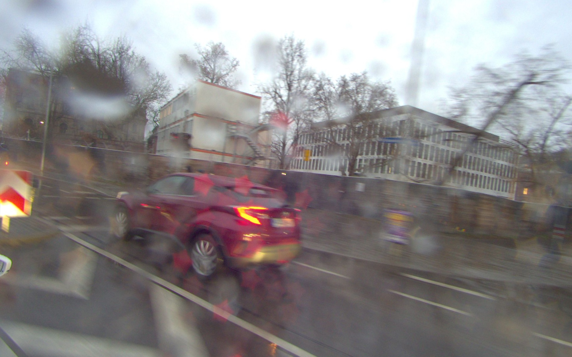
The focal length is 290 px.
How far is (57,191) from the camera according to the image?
535cm

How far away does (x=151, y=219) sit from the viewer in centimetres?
511

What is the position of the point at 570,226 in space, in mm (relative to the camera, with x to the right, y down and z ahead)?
(22706, 3123, 23541)

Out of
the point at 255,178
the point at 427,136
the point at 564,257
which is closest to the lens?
the point at 564,257

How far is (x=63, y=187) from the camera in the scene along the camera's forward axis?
539 cm

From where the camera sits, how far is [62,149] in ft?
17.7

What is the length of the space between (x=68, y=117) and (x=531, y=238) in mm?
23063

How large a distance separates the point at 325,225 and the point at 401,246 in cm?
415

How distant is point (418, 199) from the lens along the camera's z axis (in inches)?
564

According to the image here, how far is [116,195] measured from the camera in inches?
229

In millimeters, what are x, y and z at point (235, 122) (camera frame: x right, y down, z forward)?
(-4737, -5620, 26781)

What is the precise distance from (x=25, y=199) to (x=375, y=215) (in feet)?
45.3

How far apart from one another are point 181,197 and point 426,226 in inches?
500

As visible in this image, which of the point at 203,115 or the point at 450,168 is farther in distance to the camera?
the point at 203,115

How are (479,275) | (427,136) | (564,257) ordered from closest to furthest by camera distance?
(479,275) < (564,257) < (427,136)

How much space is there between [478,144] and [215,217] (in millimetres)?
14496

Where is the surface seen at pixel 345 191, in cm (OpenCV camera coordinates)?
(324, 26, 1641)

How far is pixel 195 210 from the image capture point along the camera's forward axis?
14.6 ft

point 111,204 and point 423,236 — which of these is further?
point 423,236

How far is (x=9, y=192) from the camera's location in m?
4.92

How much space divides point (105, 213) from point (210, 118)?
20.9 m

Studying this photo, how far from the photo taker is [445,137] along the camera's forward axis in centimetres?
1726

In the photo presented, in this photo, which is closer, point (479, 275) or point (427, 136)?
point (479, 275)
